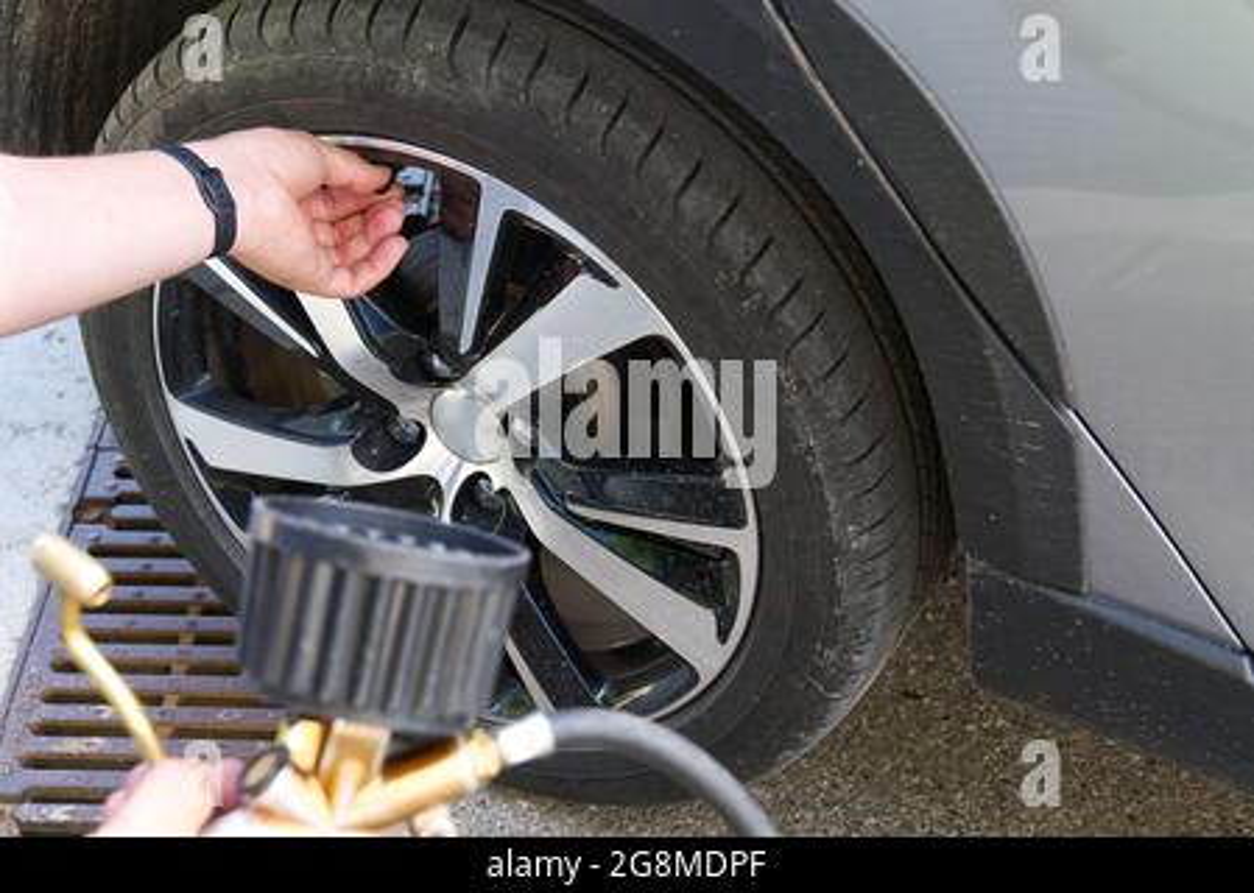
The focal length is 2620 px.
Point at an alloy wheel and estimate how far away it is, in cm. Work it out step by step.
Position in the image: (473, 439)
Endpoints: (216, 260), (747, 618)
Size in the image = sqrt((747 - 216)^2 + (618 - 260)^2) = 640 px
Physical size: about 43.5 cm
Distance = focal length * physical size / size in the image = 2620 * 43.5 / 640 = 178.1 cm
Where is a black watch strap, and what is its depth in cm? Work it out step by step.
Position in the image: (210, 196)
Endpoints: (182, 146), (233, 246)
Size in the image = sqrt((233 - 182)^2 + (246 - 146)^2) = 112 px
Physical size: about 6.9 cm
Distance = focal length * physical size / size in the image = 2620 * 6.9 / 112 = 161.4 cm
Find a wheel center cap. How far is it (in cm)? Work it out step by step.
Position in the image: (467, 428)
Endpoints: (437, 397), (498, 456)
Size in the image = sqrt((498 - 437)^2 + (456 - 397)^2) = 85 px
Physical size: about 5.7 cm
Distance = focal length * physical size / size in the image = 2620 * 5.7 / 85 = 175.7 cm
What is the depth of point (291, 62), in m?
1.69
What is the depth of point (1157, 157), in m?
1.46
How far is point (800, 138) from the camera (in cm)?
151.9
